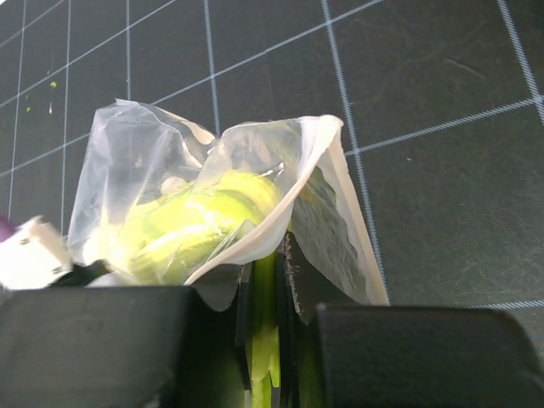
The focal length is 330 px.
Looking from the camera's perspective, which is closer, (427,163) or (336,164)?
(336,164)

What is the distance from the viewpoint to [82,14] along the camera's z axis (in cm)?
40.9

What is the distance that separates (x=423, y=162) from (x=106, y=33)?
0.376 meters

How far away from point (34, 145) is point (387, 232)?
42.4 cm

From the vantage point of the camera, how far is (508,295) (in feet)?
0.576

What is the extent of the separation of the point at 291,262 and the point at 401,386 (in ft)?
0.254

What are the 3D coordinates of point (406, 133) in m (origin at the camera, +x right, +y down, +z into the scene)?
(0.086, -0.045, 0.214)

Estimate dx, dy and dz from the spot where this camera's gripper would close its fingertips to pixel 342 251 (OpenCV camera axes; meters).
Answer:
(0.037, 0.006, 0.016)

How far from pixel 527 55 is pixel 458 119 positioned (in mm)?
50

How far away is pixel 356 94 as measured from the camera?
233mm

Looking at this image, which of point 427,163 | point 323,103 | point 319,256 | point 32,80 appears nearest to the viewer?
point 319,256

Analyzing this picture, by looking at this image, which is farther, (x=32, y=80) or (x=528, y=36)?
(x=32, y=80)

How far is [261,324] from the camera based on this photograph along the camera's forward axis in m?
0.117

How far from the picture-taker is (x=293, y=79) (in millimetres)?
258

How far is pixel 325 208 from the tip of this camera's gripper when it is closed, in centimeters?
3.6

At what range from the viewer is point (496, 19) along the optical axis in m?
0.202

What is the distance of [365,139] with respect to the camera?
22.5 cm

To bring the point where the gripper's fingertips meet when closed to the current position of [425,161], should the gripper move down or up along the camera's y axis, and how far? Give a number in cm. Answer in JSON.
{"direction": "up", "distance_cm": 4.4}

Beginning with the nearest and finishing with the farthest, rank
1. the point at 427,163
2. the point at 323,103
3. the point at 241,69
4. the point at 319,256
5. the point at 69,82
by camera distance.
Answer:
the point at 319,256
the point at 427,163
the point at 323,103
the point at 241,69
the point at 69,82

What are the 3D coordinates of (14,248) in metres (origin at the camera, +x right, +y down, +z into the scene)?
(-0.080, 0.014, 0.101)

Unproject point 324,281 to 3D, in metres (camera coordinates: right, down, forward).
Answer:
(0.014, 0.021, 0.091)

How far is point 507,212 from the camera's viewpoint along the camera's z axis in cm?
18.2

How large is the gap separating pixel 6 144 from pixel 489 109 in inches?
21.13

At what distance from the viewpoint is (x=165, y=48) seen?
1.083 feet

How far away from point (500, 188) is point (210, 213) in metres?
0.161

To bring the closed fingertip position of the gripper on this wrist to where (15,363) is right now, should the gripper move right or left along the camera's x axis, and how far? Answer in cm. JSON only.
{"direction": "left", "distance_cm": 2.1}

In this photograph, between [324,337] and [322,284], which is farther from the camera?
[322,284]
